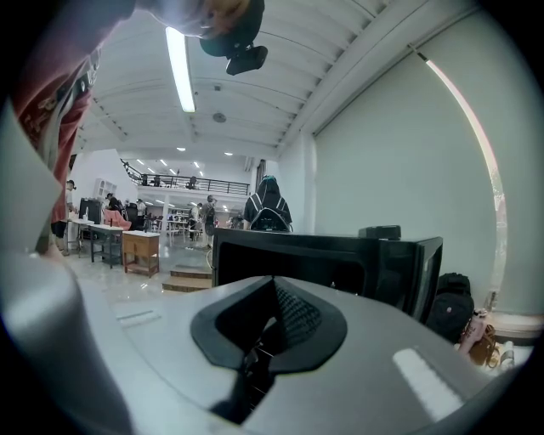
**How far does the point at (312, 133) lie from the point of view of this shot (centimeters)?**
About 185.0 centimeters from the camera.

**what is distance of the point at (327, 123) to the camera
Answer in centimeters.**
It's roughly 152.9 centimeters from the lens.

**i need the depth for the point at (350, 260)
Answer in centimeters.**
I'd say 15.0 centimeters.

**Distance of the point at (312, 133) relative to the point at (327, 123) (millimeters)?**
Looks like 350 millimeters.

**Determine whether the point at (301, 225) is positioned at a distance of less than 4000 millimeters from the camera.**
Yep

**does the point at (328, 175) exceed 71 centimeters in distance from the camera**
Yep

